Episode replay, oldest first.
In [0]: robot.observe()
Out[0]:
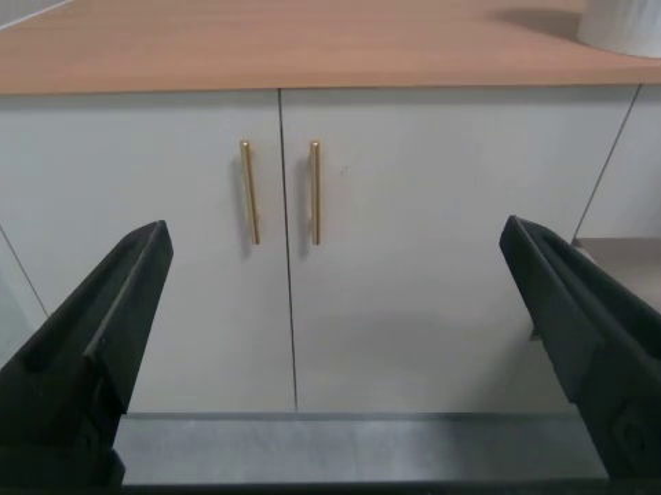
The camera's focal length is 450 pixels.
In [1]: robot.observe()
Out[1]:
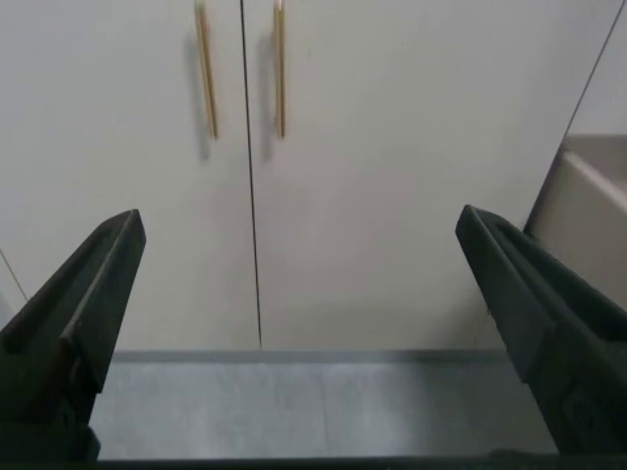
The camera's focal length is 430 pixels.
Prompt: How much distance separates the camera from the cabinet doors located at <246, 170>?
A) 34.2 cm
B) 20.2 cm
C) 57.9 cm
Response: C) 57.9 cm

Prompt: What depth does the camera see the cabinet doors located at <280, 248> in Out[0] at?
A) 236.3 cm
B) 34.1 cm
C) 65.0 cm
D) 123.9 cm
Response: C) 65.0 cm

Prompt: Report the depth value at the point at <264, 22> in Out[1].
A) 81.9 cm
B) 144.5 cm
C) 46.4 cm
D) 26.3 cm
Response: C) 46.4 cm

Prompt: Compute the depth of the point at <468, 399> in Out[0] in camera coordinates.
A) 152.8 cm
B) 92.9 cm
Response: B) 92.9 cm

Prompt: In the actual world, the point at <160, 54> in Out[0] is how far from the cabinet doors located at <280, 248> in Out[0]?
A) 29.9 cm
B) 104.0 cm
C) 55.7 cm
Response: A) 29.9 cm

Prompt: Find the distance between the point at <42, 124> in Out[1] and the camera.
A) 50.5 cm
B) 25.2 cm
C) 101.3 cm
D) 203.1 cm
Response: A) 50.5 cm

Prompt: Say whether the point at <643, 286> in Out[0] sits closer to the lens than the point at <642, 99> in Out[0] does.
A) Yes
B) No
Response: B) No

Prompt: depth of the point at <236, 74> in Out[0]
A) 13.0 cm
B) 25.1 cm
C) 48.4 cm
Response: C) 48.4 cm

